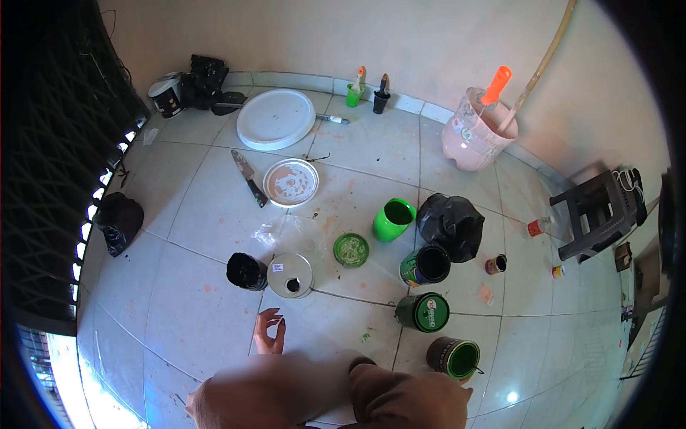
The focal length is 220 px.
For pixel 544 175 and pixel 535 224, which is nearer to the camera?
pixel 535 224

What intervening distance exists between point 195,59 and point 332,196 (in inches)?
38.96

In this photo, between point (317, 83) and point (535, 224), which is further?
point (317, 83)

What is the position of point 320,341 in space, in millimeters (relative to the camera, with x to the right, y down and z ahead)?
(-54, 319, 526)

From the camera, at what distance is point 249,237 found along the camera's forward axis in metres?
0.607

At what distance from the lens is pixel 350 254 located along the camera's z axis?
61.5 centimetres

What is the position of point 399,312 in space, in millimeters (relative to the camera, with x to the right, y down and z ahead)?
(162, 248, 558)

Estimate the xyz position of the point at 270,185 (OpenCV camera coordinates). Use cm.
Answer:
(-22.3, -11.7, 66.8)

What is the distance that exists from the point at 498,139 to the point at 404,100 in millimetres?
438

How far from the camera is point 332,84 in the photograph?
820mm

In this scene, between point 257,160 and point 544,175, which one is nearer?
point 257,160

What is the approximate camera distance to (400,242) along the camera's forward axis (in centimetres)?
64.8

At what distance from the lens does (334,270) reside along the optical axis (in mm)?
601

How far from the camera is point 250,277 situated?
0.562 meters

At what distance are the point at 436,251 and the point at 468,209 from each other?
0.516 ft

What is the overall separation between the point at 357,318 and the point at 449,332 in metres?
0.301

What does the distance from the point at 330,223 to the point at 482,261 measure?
0.538 metres

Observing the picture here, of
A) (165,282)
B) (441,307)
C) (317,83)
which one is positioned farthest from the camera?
(317,83)

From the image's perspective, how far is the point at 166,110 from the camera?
734 mm

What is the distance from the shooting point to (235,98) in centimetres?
82.2

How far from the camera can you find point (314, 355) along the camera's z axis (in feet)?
1.656

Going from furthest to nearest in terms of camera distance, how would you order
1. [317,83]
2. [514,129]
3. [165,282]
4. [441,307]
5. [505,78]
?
1. [317,83]
2. [514,129]
3. [165,282]
4. [441,307]
5. [505,78]

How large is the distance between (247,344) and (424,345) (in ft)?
1.657
